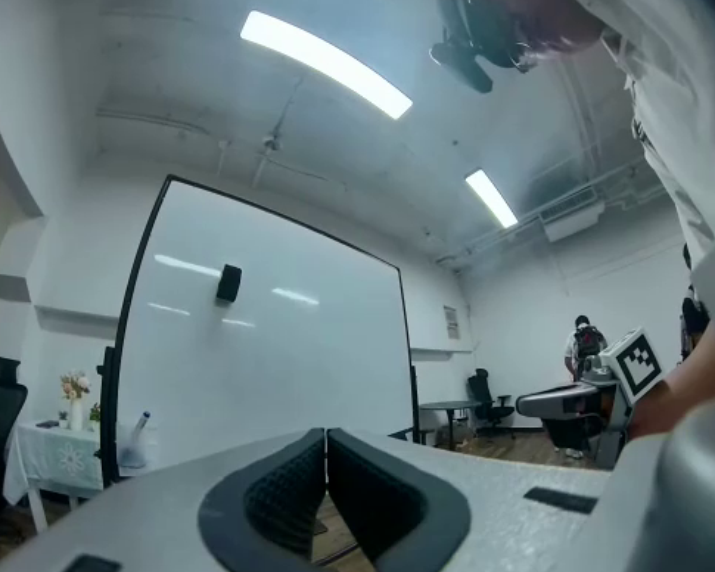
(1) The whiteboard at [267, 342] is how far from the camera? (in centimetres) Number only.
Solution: 60.6
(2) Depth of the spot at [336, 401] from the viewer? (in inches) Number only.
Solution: 27.1
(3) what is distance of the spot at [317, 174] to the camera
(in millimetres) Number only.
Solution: 2398
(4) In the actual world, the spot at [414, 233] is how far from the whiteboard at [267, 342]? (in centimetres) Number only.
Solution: 331.3
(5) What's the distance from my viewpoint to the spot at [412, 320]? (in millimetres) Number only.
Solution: 3099
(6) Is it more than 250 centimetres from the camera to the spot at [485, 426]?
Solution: Yep.
